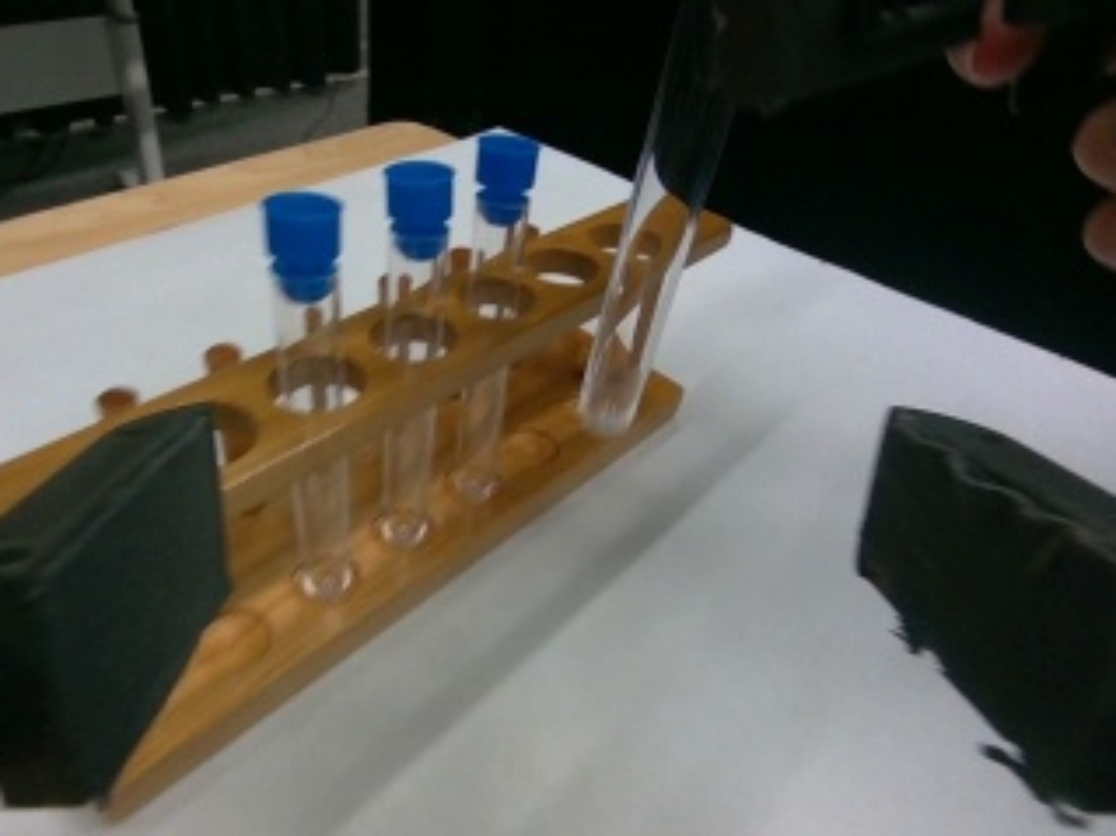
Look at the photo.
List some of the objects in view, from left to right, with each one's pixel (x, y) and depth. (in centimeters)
blue stopper: [302, 229]; 15.2 cm
blue stopper: [421, 190]; 17.0 cm
blue stopper: [509, 162]; 18.9 cm

